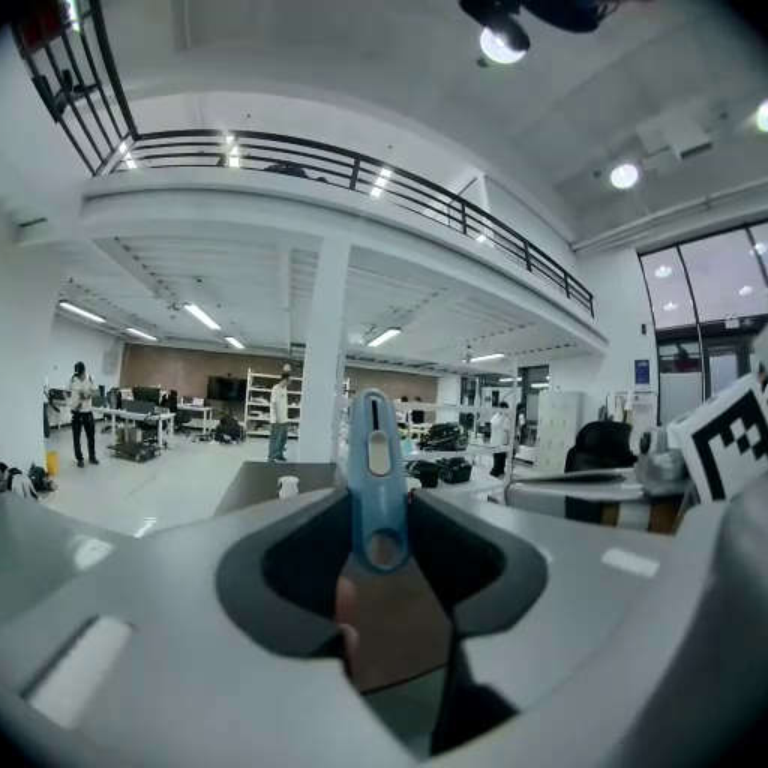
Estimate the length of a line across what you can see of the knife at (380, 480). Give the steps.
Actual size ≈ 2.8 cm
Opposite edges: (347, 483), (405, 479)
Size in pixels = √((405 - 347)² + (483 - 479)²) = 58 px
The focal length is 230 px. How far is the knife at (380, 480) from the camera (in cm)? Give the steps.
Depth = focal length × actual size / size in pixels = 230 × 2.8 / 58 = 11.1 cm
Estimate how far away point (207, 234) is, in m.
1.260
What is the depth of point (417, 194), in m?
2.011
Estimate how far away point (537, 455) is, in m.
4.394
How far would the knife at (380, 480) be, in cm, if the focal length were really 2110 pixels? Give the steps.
Depth = focal length × actual size / size in pixels = 2110 × 2.8 / 58 = 101.9 cm
